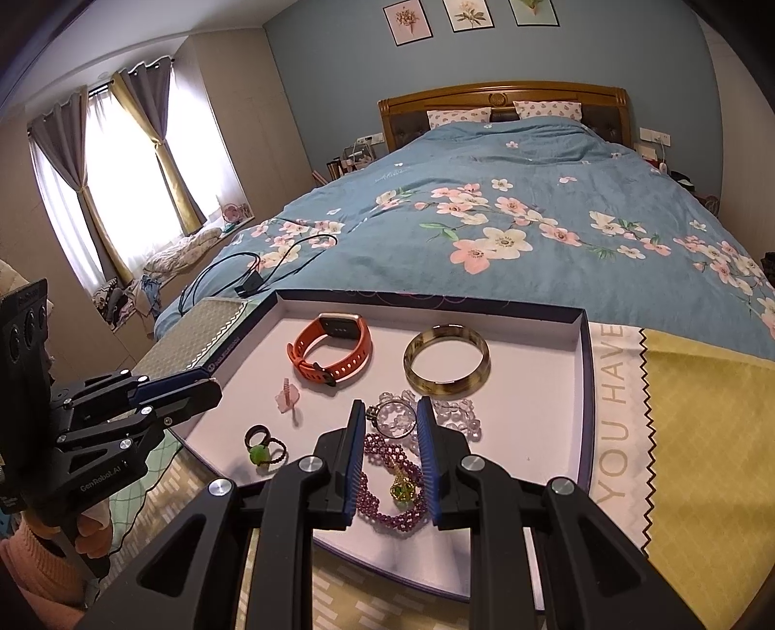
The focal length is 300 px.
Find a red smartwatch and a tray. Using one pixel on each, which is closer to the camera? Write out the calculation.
Red smartwatch: at (334, 324), depth ≈ 25.1 cm
Tray: at (534, 405), depth ≈ 16.9 cm
Compare the depths: 16.9 < 25.1
Closer: tray
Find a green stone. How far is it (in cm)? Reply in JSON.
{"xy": [259, 453], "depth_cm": 17.9}
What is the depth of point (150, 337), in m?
1.56
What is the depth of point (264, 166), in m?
2.11
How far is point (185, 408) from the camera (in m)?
0.13
